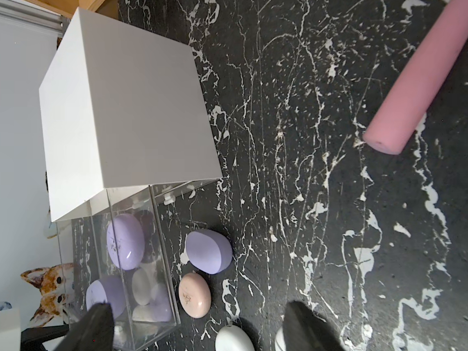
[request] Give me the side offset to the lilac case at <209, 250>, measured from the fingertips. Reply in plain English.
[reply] Lining my fingers up with the lilac case at <209, 250> takes a sideways move of 1.0 centimeters right.
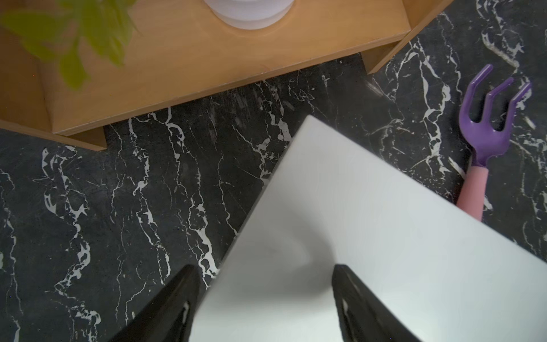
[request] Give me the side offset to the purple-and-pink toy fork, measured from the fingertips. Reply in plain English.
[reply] Lining my fingers up with the purple-and-pink toy fork takes a sideways move of 27.9 centimeters right.
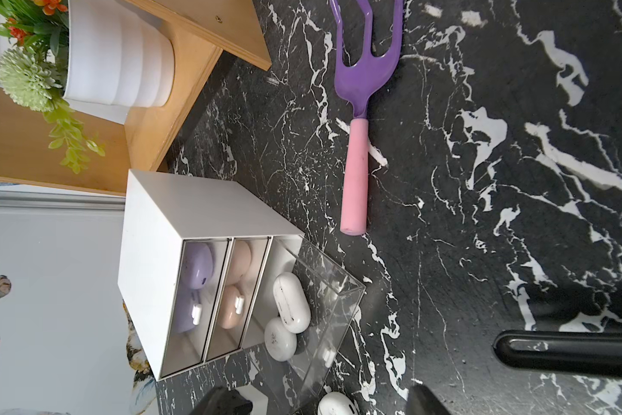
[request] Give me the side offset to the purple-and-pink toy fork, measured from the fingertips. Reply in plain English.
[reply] Lining my fingers up with the purple-and-pink toy fork takes a sideways move of 3.6 centimeters right.
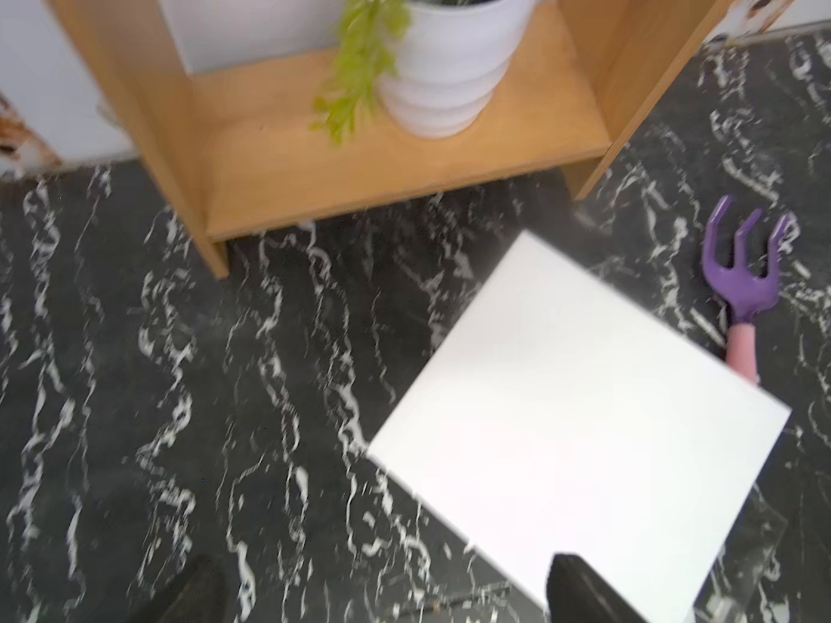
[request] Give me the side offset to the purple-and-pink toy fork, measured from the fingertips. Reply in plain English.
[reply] Lining my fingers up with the purple-and-pink toy fork takes a sideways move of 33.5 centimeters right.
